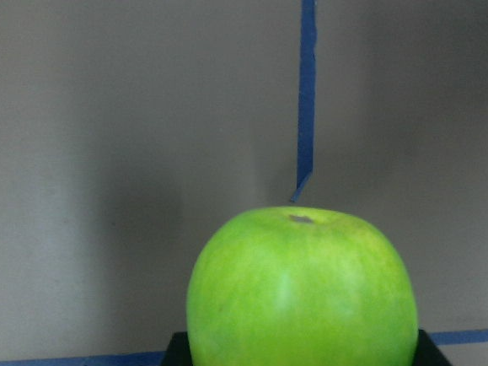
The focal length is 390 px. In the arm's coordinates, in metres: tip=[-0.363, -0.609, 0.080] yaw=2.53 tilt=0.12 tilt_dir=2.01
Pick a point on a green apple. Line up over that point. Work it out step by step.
Green apple: pixel (302, 314)
Going straight down, the gripper lands at: (296, 343)
Error right in the picture ≈ -0.003 m
Error up in the picture ≈ 0.025 m
Picture right, in the arm's axes = (cos(yaw), sin(yaw)) = (cos(2.53), sin(2.53)) = (-0.819, 0.574)
Picture up, in the arm's axes = (-sin(yaw), cos(yaw)) = (-0.574, -0.819)
Move = error right × picture right + error up × picture up = -0.003 × (-0.819, 0.574) + 0.025 × (-0.574, -0.819) = (-0.012, -0.022) m
Target = tip + move = (-0.363, -0.609) + (-0.012, -0.022) = (-0.375, -0.631) m
Length of the move = √((-0.012)² + (-0.022)²) = 0.025 m
Lined up before moving (within 0.02 m)? 0.025 ≥ 0.02, so no
